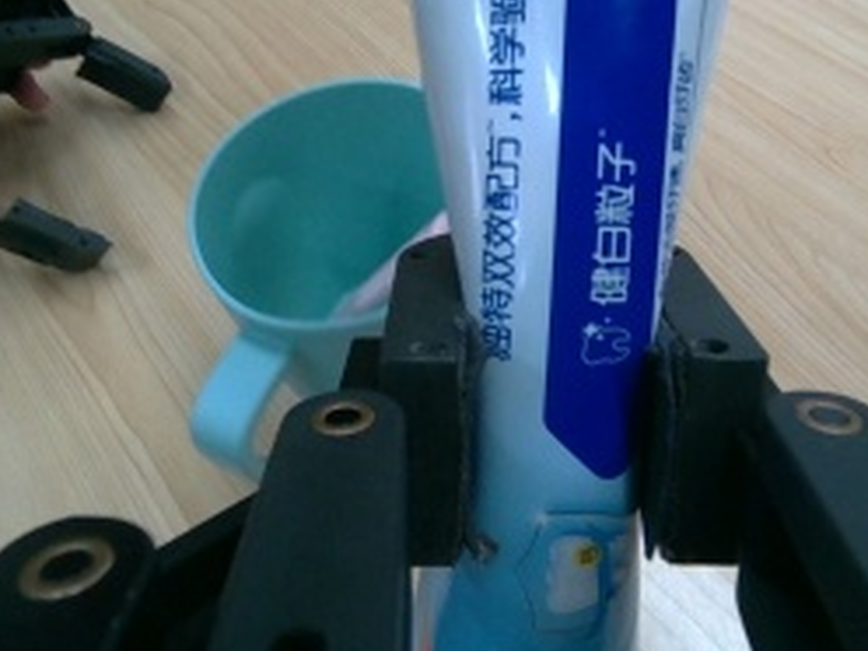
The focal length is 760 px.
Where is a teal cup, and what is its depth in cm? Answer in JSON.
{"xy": [320, 187], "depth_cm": 25.1}
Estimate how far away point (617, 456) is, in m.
0.078
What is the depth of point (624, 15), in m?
0.067
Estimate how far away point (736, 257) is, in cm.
30.5
